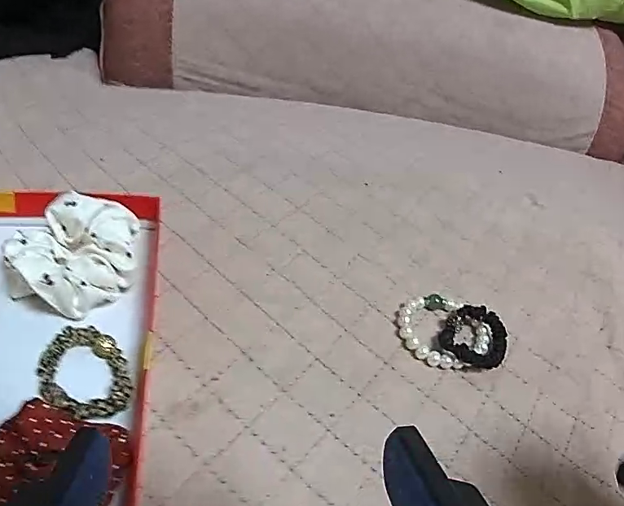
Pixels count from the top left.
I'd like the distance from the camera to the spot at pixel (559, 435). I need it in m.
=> 0.297 m
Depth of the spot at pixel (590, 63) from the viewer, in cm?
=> 64.1 cm
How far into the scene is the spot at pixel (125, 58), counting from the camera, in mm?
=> 570 mm
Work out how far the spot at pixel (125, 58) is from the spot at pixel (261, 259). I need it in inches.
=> 15.0 in
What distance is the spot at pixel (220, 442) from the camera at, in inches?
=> 9.8 in
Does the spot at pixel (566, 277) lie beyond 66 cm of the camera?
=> No
